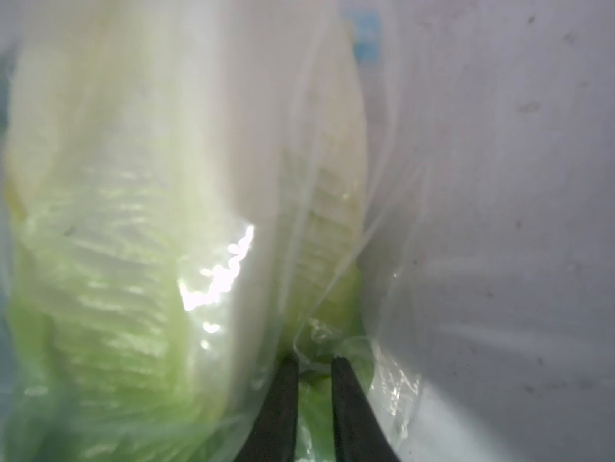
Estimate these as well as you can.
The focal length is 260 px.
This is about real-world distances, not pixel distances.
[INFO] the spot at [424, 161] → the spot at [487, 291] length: 4 cm
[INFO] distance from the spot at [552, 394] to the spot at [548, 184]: 5 cm
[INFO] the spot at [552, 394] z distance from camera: 7 cm
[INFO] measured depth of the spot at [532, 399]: 7 cm
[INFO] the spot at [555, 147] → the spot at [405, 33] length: 5 cm
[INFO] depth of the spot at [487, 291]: 8 cm
